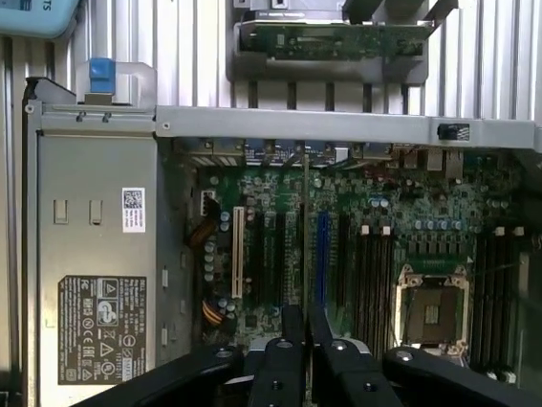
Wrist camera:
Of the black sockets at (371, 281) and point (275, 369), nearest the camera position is point (275, 369).
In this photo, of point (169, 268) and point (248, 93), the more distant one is point (248, 93).
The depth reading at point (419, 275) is 14.7 inches.
